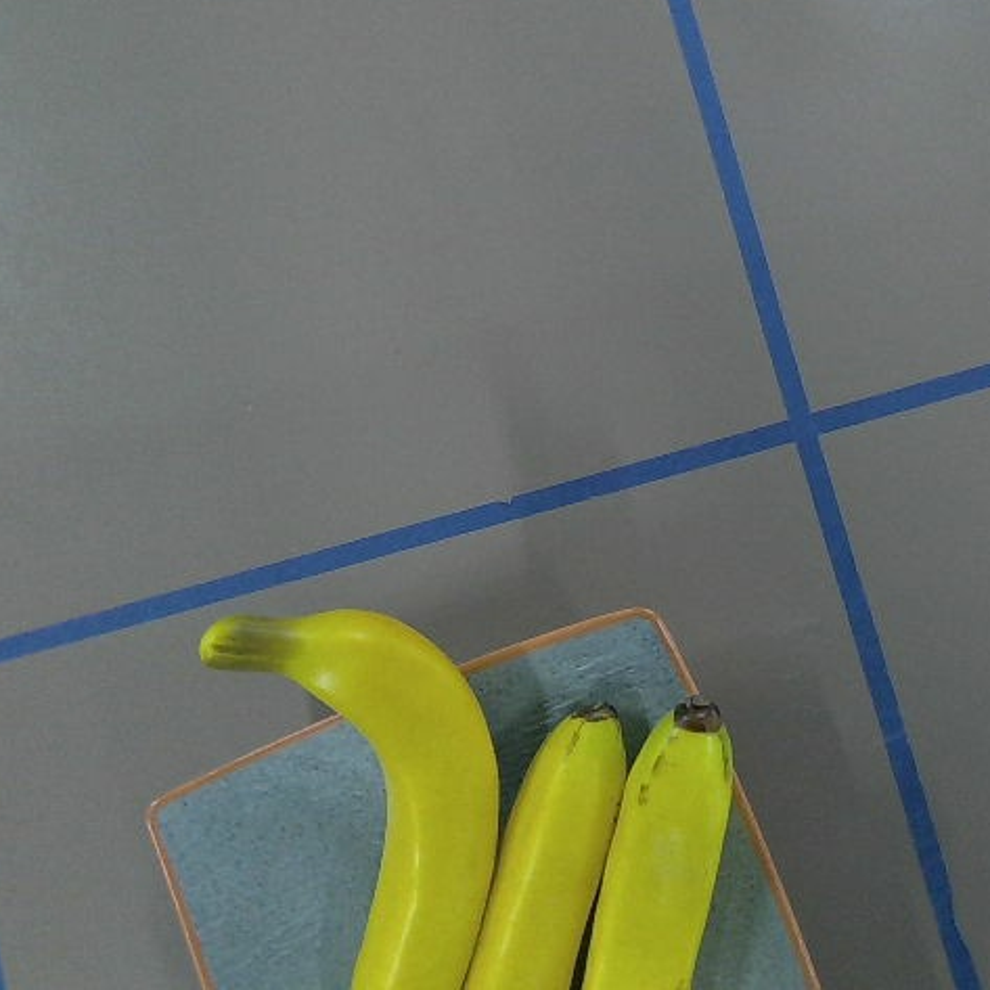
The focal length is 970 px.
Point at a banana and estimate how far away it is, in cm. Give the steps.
Position in the image: (564, 813)
Endpoints: (503, 838), (604, 865)
Apparent size = √((604 − 503)² + (865 − 838)²) = 105 px
True size ≈ 3.8 cm
Depth = focal length × true size / apparent size = 970 × 3.8 / 105 = 35.1 cm
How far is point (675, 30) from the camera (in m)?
0.44
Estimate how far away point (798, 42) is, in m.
0.44
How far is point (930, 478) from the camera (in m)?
0.42
